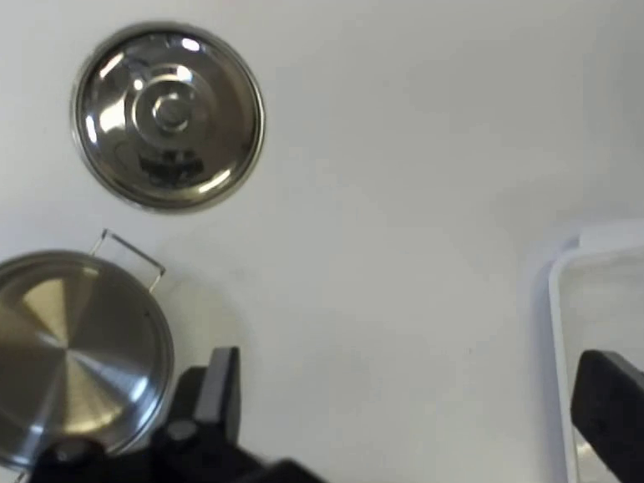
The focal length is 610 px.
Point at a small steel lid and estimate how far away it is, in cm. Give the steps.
Position in the image: (168, 103)
Endpoints: (73, 117), (263, 117)
Span in the image = 263 − 73 = 190 px
Actual span ≈ 9.3 cm
Depth = focal length × actual span ÷ span in the image = 610 × 9.3 ÷ 190 = 29.9 cm
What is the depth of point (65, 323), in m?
0.267
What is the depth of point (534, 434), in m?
0.363
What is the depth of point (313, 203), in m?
0.323
